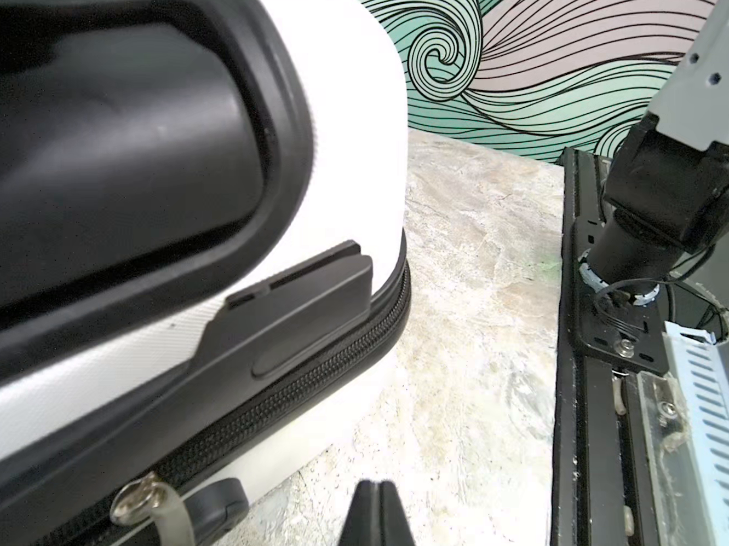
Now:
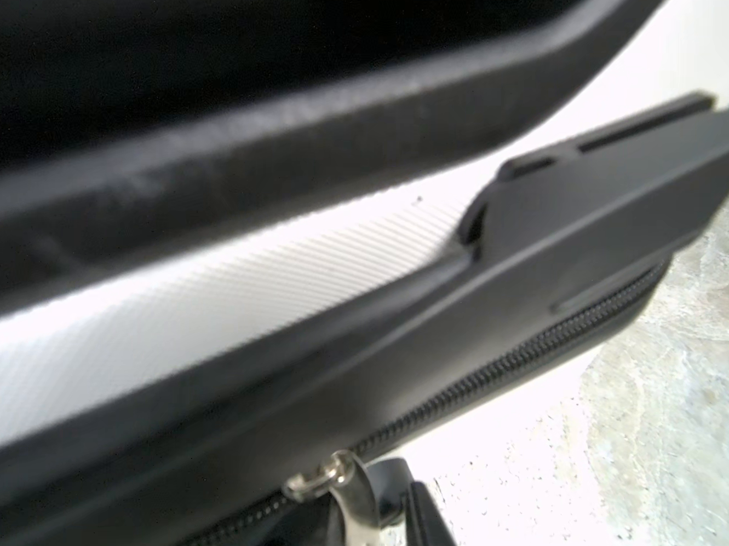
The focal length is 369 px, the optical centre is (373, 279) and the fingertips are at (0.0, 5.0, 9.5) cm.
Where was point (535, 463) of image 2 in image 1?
[375, 440]
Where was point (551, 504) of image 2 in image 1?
[386, 468]
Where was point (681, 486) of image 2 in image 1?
[472, 433]
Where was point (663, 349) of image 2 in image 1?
[466, 338]
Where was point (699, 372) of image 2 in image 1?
[488, 350]
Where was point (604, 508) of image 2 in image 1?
[422, 461]
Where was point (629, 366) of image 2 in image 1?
[443, 354]
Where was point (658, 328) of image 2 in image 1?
[463, 322]
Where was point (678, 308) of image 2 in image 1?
[478, 305]
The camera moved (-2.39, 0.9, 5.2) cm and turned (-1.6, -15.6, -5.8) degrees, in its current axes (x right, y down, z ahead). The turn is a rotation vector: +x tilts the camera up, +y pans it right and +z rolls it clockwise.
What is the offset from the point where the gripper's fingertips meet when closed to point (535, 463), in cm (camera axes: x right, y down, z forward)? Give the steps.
Match in image 1: (375, 440)
Lens distortion: small
With the camera's turn undone = (375, 440) rotated by (1.6, 15.6, 5.8) degrees = (461, 437)
Parallax in x = 461 - 535 = -74 px
Pixels from centre = 461 - 373 = 88 px
Depth = (focal length * move right - pixels from centre * move ahead) / parallax = (369 * (-2.39) - 88 * 5.2) / (-74) = (-881.91 - 457.6) / (-74) = -1339.51 / (-74) = 18.1 cm
Right of the camera: about 8.0 cm
Down from the camera: about 8.4 cm
From the fingertips = (right, down, depth) - fingertips = (8.0, 8.4, 18.1) - (0.0, 5.0, 9.5) = (8.0, 3.4, 8.6) cm
Between the fingers? no
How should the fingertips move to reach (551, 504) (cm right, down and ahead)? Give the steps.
Match in image 1: (386, 468)
Lens distortion: small
With the camera's turn undone = (386, 468) rotated by (1.6, 15.6, 5.8) degrees = (469, 468)
Parallax in x = 469 - 551 = -82 px
Pixels from centre = 469 - 373 = 96 px
Depth = (focal length * move right - pixels from centre * move ahead) / parallax = (369 * (-2.39) - 96 * 5.2) / (-82) = (-881.91 - 499.2) / (-82) = -1381.11 / (-82) = 16.8 cm
Right of the camera: about 8.2 cm
Down from the camera: about 9.6 cm
From the fingertips = (right, down, depth) - fingertips = (8.2, 9.6, 16.8) - (0.0, 5.0, 9.5) = (8.2, 4.6, 7.3) cm
Between the fingers? no
